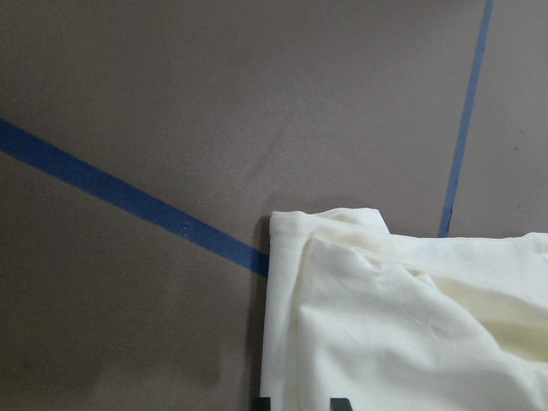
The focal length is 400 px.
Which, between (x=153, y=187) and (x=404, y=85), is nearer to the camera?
(x=153, y=187)

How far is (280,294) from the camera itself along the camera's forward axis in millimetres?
183

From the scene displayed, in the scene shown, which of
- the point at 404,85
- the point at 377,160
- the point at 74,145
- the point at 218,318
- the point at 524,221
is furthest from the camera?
the point at 524,221

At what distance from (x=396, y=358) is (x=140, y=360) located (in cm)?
12.2

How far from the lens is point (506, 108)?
0.338 meters

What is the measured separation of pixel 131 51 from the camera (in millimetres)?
164

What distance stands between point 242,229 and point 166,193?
0.127 feet

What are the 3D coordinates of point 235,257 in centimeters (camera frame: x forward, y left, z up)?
(18.0, 1.7, -2.2)

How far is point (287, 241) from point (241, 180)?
3.6 cm

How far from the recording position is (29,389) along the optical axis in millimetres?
132

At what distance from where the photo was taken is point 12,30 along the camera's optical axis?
141 millimetres

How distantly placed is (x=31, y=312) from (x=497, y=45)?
38.5cm

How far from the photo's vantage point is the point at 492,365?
8.63 inches

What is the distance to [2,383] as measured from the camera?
12.8 centimetres

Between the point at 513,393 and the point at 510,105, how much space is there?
0.237 meters

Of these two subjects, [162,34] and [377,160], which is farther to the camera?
[377,160]

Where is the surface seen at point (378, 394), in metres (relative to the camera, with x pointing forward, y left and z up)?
(0.193, -0.051, -0.091)

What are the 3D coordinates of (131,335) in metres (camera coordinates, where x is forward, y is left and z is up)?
(0.152, 0.055, -0.049)

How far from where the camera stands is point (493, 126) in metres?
0.323

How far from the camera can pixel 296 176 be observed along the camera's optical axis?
20.5 cm

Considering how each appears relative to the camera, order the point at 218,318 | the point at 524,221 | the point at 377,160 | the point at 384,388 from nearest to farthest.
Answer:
the point at 218,318 → the point at 384,388 → the point at 377,160 → the point at 524,221

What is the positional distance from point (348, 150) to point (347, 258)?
6.8 centimetres

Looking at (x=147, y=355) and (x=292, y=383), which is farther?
(x=292, y=383)
